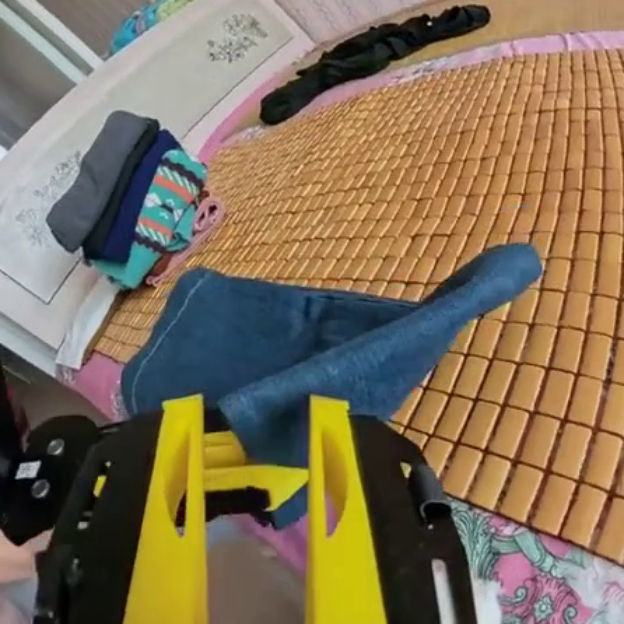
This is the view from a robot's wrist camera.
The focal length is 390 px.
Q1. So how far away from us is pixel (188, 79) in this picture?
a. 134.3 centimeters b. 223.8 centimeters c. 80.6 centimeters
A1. a

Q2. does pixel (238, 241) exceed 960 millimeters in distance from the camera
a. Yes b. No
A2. b

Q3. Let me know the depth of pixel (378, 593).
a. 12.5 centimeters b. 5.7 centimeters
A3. b

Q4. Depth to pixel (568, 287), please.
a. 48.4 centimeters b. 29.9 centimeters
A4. b

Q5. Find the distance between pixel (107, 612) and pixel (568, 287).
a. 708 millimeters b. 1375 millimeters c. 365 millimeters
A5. c

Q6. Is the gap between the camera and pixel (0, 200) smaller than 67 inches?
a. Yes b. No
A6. a

